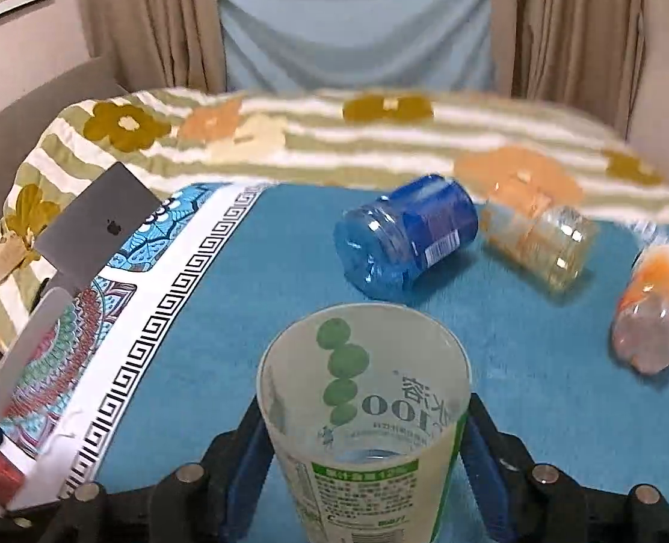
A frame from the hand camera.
**Question:** Looking at this photo, what's the depth of the surface at (606, 130)?
**Answer:** The surface at (606, 130) has a depth from the camera of 909 mm.

**Question:** Give the depth of the surface at (632, 295) relative to the camera.
**Answer:** The camera sees the surface at (632, 295) at a depth of 176 mm.

**Question:** distance from camera to the surface at (310, 132)?
**Answer:** Measured from the camera, the surface at (310, 132) is 922 mm away.

**Question:** Estimate, in the real 3D scene, the distance from the surface at (145, 234) to the surface at (606, 130).
**Answer:** Straight-line distance, the surface at (145, 234) to the surface at (606, 130): 1284 mm.

**Question:** How far away does the surface at (145, 234) sit from the point where this was shot?
**Answer:** The distance from the camera to the surface at (145, 234) is 365 mm.

**Question:** Who's farther from the camera here, the surface at (227, 104) or the surface at (144, 426)?
**Answer:** Comparing how far the surface at (227, 104) and the surface at (144, 426) are from the camera, the farther is the surface at (227, 104).

**Question:** Let me know the depth of the surface at (556, 454).
**Answer:** The distance from the camera to the surface at (556, 454) is 158 mm.

